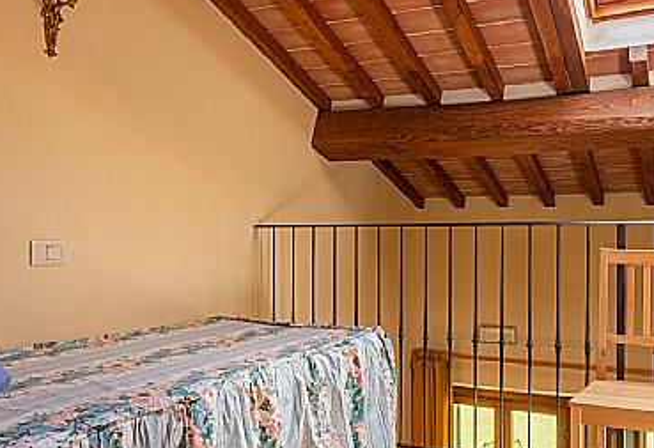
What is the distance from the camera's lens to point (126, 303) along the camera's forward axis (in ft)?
9.60

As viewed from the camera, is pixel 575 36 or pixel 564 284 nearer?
pixel 575 36

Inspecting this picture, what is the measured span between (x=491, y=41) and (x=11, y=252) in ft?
7.93

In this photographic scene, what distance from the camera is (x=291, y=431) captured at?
2.18m

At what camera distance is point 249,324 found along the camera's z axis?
3.05 m

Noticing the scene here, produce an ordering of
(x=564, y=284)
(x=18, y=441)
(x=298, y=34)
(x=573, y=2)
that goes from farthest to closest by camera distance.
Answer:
(x=564, y=284), (x=298, y=34), (x=573, y=2), (x=18, y=441)

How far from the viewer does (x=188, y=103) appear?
326 centimetres

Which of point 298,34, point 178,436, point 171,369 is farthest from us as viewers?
point 298,34

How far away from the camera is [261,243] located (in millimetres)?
3790

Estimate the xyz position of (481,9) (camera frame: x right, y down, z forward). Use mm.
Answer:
(761, -1048, 3104)

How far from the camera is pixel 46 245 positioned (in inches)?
103

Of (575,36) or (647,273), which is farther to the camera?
(575,36)

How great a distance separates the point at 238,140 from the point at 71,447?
2.33 meters

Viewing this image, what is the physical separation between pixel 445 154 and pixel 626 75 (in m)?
1.15

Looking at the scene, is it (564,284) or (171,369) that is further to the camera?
(564,284)

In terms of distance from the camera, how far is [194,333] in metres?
2.81

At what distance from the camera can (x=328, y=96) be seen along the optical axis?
4.14 meters

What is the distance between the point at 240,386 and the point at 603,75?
8.58 feet

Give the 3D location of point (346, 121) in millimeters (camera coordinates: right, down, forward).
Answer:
(138, -653, 4127)

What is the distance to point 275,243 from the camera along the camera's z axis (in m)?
3.91

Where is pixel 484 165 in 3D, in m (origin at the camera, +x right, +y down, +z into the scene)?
(1.15, -0.42, 4.55)

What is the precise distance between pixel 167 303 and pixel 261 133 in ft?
3.78

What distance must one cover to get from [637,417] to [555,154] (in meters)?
2.56
